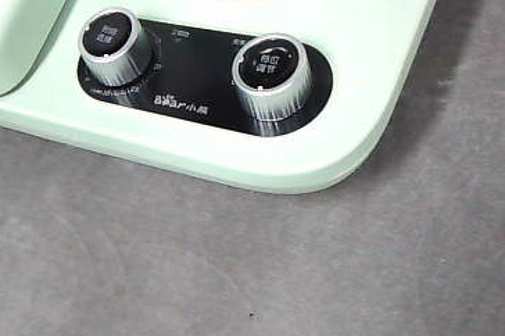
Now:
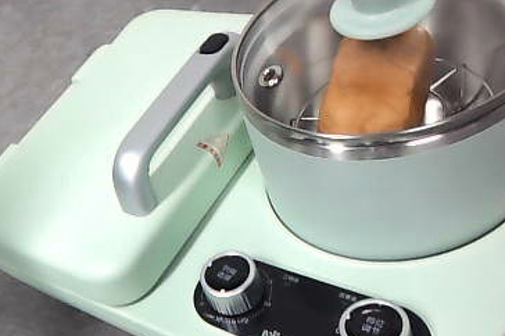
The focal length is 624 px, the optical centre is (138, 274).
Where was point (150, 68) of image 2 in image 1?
out of view
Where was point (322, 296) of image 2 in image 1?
[215, 47]
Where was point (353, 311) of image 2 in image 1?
[246, 52]
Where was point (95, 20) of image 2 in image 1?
out of view
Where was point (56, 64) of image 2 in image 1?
out of view
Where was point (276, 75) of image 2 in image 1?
out of view
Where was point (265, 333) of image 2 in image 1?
[158, 99]
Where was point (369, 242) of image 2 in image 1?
out of view
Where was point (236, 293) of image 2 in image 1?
[120, 56]
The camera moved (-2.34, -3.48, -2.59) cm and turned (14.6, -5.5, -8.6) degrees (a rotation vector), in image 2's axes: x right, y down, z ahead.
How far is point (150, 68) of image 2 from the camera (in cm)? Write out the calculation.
Match in image 1: out of view, so can't triangulate
Estimated depth ≈ 47.8 cm
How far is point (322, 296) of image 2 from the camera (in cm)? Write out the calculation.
Match in image 1: (215, 47)
Lens distortion: small
Without the rotation = (215, 47) rotated by (-14.6, 5.5, 8.6) degrees = (291, 230)
Parallax in y = 230 − 296 = -66 px
Pixels from centre = 230 − 274 = -44 px
Depth = (focal length × move down − pixels from centre × move ahead) ÷ parallax = (624 × (-3.48) − (-44) × (-2.59)) ÷ (-66) = (-2171.52 − 113.96) ÷ (-66) = -2285.48 ÷ (-66) = 34.6 cm
